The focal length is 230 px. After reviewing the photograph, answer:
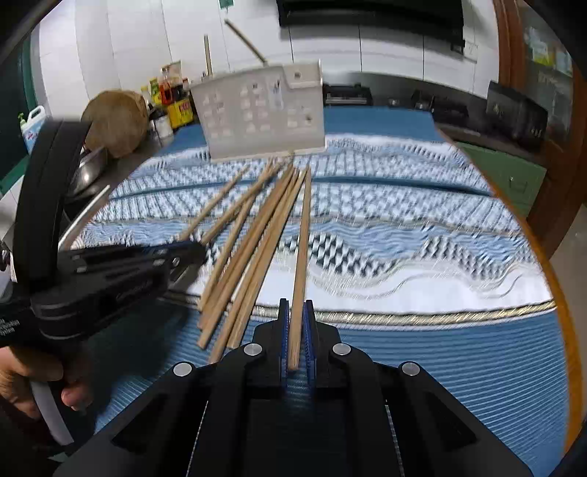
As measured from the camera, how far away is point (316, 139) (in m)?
0.31

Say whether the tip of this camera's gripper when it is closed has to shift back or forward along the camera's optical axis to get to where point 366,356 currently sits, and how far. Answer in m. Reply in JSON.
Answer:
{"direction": "back", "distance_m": 0.056}

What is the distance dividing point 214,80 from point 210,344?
0.32 metres

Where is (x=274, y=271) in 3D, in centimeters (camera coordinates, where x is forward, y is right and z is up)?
(18.0, -1.4, -1.7)

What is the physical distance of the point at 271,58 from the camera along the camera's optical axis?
2.645 feet

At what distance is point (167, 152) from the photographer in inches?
17.95

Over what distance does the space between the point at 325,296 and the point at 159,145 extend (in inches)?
30.04

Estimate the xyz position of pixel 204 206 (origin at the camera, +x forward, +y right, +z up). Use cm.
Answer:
(25.9, -10.8, 5.3)

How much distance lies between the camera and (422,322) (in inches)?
5.22

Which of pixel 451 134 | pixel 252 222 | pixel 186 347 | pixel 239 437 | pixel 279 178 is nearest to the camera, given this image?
pixel 239 437

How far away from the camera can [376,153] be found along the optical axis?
299 millimetres

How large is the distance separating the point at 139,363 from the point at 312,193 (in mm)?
238

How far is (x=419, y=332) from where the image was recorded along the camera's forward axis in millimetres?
128

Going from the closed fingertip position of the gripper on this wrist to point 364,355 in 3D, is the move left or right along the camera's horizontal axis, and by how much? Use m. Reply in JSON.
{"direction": "right", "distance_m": 0.026}

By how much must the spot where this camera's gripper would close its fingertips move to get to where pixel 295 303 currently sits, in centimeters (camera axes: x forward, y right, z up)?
(2.3, 0.1, 0.0)

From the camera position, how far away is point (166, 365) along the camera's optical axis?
0.430 ft

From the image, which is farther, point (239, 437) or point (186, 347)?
point (186, 347)

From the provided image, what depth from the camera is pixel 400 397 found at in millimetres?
58

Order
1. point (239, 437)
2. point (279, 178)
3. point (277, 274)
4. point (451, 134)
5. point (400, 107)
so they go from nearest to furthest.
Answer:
1. point (239, 437)
2. point (277, 274)
3. point (279, 178)
4. point (451, 134)
5. point (400, 107)

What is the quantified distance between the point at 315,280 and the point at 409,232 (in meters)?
0.10

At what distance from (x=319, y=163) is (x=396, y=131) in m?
0.22

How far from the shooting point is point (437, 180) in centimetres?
23.9

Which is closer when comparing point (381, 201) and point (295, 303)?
point (295, 303)

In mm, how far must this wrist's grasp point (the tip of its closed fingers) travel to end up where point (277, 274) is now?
53

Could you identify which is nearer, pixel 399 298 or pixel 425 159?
pixel 399 298

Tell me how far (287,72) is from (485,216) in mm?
307

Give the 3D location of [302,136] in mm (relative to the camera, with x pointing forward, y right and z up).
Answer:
(302, 15, 166)
